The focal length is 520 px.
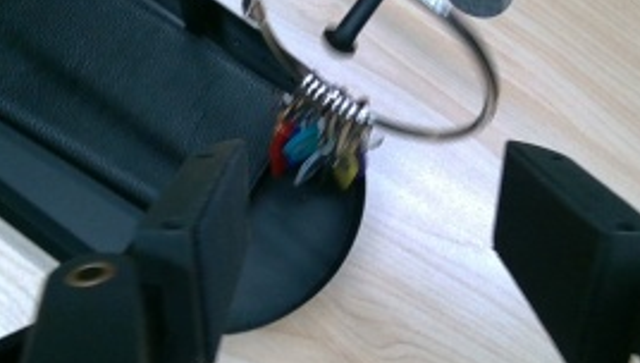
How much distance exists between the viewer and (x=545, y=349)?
0.974 feet

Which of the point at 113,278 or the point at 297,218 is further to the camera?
the point at 297,218

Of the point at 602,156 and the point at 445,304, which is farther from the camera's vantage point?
the point at 602,156

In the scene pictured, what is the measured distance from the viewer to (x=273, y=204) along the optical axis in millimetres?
292

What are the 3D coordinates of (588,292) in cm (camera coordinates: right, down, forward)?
(3.9, 1.6, 7.4)

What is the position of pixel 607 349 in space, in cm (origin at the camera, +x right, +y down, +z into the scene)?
(4.3, 2.5, 7.7)

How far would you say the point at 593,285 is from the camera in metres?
0.073

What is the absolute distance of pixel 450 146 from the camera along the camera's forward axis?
31.5cm

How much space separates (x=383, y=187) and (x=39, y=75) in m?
0.205

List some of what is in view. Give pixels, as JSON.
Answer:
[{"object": "key ring", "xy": [368, 44]}]

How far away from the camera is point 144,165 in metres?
0.288

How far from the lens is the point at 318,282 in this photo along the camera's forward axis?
0.932 ft

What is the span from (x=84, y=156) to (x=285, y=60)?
0.396 ft

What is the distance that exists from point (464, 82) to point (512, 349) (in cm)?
16.2

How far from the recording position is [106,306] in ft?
0.205

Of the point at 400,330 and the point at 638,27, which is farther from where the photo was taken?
the point at 638,27

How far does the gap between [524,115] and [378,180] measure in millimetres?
105

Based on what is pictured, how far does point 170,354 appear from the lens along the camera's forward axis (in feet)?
0.250
